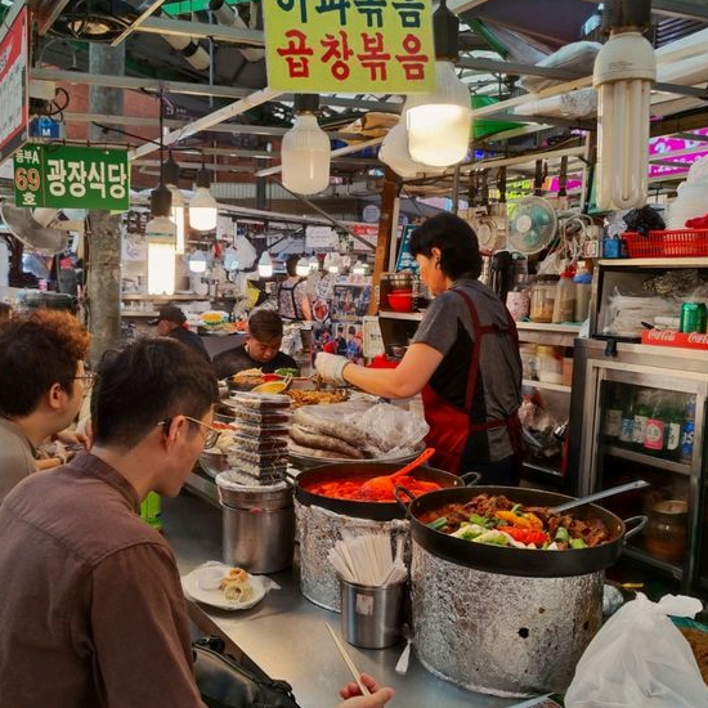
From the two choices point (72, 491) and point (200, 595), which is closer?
point (72, 491)

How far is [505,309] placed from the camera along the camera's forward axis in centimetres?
303

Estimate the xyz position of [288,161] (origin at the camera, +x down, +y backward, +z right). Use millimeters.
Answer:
(-914, -3289, -309)

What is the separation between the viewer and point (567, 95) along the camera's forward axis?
3963mm

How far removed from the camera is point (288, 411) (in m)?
2.27

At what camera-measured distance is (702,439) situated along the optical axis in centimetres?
336

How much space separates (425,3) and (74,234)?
33.5 ft

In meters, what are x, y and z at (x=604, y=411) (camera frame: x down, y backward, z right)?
(0.31, -3.85, 1.37)

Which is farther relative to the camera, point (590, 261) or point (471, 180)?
point (471, 180)

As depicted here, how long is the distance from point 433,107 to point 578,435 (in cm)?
226

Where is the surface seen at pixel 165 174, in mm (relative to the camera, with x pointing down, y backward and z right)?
(-1494, -5730, -1569)

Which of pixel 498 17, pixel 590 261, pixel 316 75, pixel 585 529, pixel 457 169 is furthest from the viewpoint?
pixel 457 169

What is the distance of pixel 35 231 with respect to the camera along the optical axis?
26.0ft

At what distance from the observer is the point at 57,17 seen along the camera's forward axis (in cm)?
304

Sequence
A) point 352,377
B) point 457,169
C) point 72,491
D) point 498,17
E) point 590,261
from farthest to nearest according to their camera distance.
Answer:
1. point 457,169
2. point 590,261
3. point 498,17
4. point 352,377
5. point 72,491

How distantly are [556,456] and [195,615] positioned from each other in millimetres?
2843

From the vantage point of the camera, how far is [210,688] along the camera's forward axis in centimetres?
162

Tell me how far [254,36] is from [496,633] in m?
2.89

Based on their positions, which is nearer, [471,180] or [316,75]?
[316,75]

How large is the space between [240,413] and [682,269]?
8.75ft

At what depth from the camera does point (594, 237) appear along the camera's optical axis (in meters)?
4.18

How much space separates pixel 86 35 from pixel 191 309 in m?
10.3

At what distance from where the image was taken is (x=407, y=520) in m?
1.83
